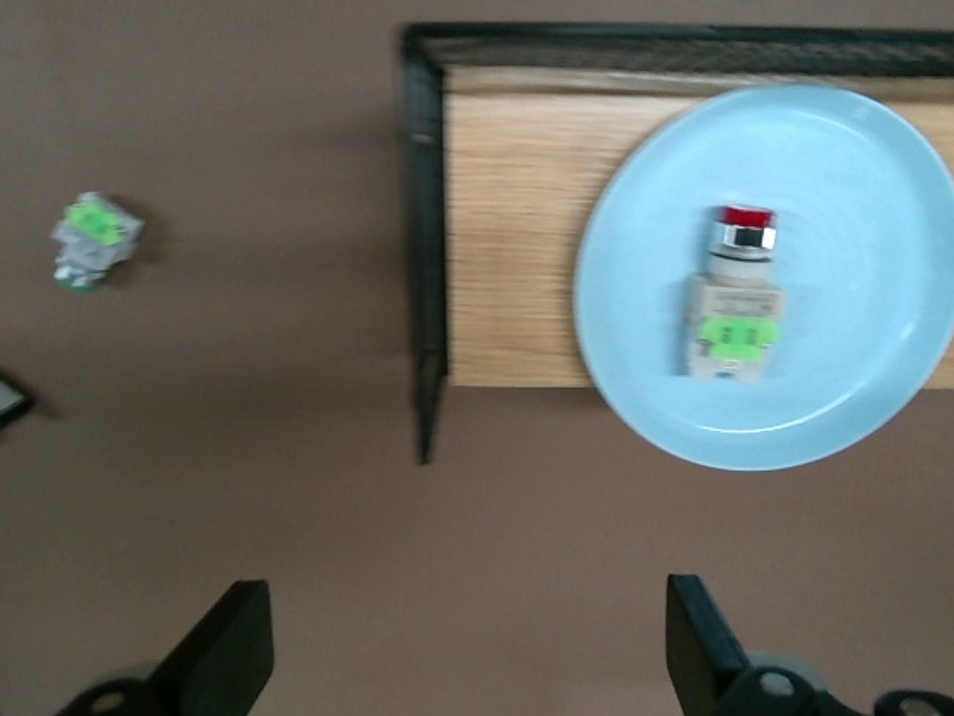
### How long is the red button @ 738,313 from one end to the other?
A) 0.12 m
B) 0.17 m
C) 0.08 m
C) 0.08 m

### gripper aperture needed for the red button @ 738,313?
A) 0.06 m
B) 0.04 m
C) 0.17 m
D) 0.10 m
B) 0.04 m

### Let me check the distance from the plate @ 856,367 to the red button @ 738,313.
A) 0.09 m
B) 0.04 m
A) 0.09 m

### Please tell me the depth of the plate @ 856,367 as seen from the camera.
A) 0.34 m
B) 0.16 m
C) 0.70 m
A) 0.34 m

